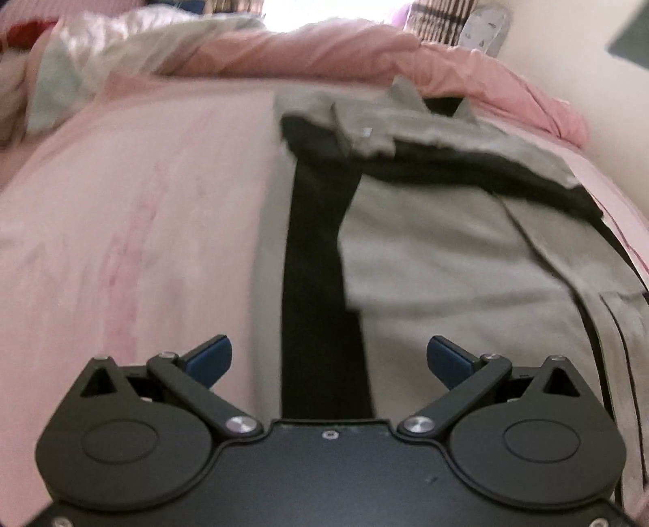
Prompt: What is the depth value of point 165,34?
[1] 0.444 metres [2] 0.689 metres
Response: 1

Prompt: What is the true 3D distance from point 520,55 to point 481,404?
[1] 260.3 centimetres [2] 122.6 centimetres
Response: 1

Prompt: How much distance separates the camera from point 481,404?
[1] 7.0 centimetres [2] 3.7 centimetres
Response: 1

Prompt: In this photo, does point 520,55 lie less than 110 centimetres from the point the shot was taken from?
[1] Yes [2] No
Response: 2

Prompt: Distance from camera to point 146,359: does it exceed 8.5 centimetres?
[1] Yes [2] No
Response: 1

